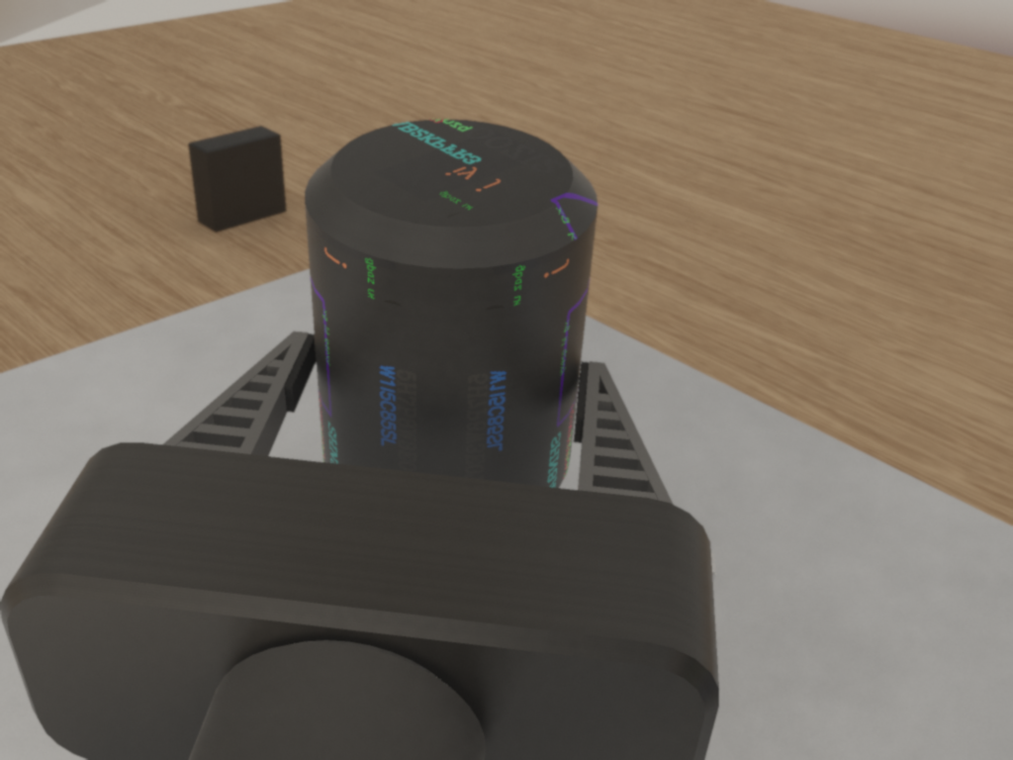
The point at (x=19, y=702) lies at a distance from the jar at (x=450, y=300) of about 19.8 centimetres.
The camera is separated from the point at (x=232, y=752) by 15.3 centimetres.
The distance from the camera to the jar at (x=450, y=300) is 21.9 centimetres.
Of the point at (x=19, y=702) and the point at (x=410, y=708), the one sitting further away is the point at (x=19, y=702).
